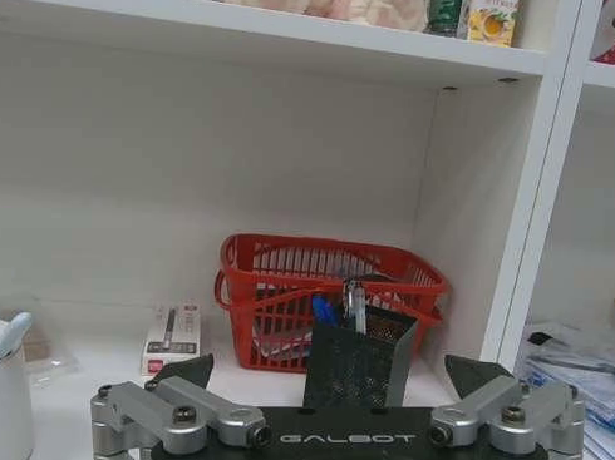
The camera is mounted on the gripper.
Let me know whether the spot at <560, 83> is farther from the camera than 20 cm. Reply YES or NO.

YES

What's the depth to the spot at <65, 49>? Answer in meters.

0.579 m

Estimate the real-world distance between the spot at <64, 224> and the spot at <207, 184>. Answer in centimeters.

18.9 cm

